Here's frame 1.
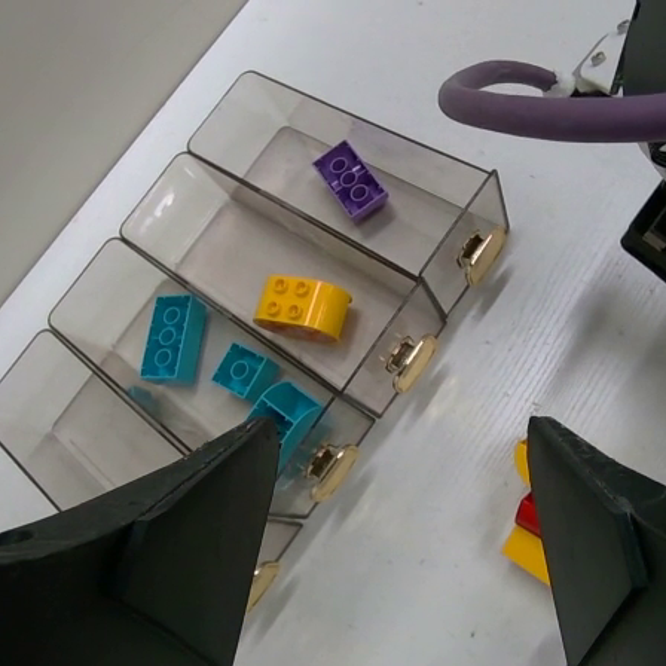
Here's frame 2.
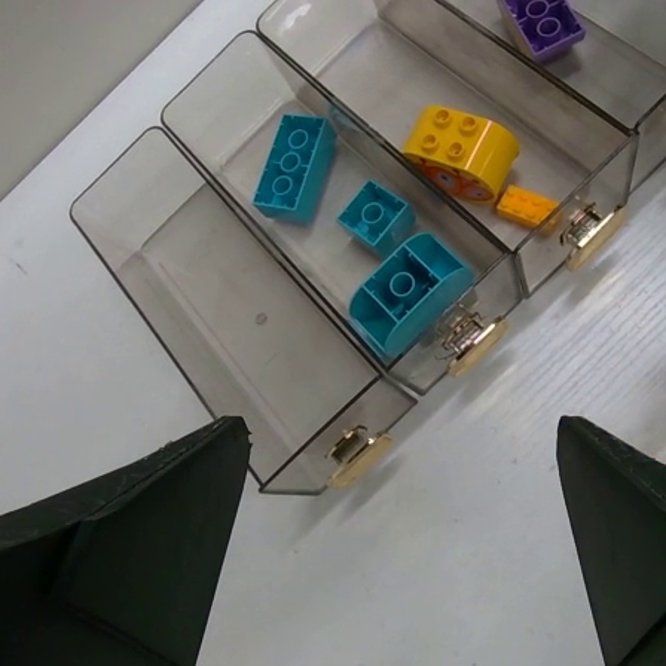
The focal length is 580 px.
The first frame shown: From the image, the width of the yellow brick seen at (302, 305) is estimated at 34 millimeters.
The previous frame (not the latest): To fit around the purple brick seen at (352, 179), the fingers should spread 30 millimeters.
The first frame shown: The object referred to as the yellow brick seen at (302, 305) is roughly 57 millimeters long.
